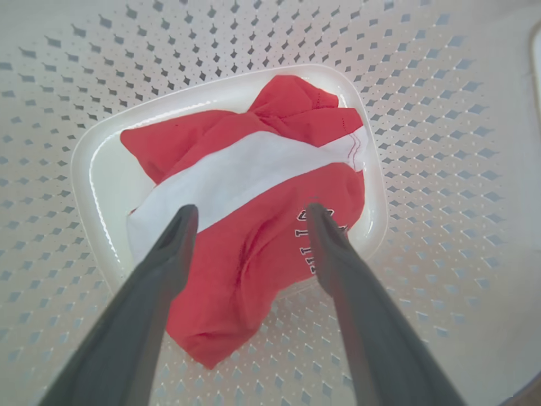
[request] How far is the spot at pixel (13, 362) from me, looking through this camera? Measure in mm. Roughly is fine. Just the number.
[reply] 131
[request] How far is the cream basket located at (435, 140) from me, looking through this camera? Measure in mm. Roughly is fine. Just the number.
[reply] 197
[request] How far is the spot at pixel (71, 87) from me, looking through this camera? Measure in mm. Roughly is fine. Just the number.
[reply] 160
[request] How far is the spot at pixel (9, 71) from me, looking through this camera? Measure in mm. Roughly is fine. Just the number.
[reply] 124
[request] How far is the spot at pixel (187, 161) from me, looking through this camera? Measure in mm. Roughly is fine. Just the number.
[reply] 187
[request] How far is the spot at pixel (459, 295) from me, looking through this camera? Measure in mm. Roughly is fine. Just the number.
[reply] 184
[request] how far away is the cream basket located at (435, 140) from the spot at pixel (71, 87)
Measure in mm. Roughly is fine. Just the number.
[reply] 242
